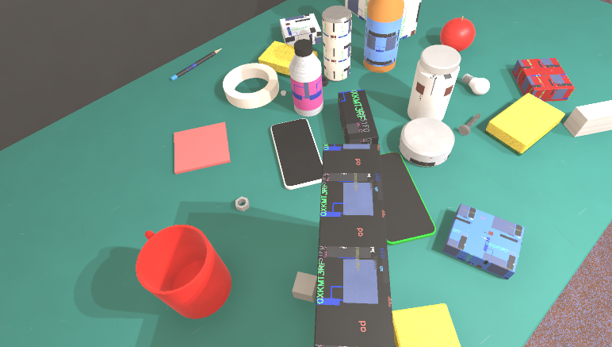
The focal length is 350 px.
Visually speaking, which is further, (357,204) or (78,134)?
(78,134)

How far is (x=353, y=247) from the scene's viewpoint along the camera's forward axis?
292 millimetres

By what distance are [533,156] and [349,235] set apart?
1.456 ft

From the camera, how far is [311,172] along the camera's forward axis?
1.908 ft

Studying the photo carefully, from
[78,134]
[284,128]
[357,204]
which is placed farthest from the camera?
[78,134]

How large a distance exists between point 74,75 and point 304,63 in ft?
1.673

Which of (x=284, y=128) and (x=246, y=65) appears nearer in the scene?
(x=284, y=128)

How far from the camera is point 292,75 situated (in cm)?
60.8

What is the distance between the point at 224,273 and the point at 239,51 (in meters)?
0.537

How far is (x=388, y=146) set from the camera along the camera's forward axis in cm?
61.2

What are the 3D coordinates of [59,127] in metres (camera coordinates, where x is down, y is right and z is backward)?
(-0.090, -0.484, -0.703)

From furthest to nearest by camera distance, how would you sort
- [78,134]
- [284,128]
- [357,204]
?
1. [78,134]
2. [284,128]
3. [357,204]

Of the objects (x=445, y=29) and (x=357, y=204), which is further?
(x=445, y=29)

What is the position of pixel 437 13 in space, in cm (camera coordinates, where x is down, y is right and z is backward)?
(-38.0, 31.4, -84.1)

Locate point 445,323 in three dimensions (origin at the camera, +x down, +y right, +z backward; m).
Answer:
(0.175, 0.162, -0.409)

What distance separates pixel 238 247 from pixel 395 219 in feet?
0.773

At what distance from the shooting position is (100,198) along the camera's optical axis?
1.946 feet

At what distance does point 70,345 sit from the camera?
45.8cm

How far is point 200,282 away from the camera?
39.9 cm

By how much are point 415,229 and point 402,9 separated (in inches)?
15.50

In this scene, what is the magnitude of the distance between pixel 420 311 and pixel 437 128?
30.0 cm

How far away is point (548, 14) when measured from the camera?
80.5 cm

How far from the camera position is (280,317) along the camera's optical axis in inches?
18.06
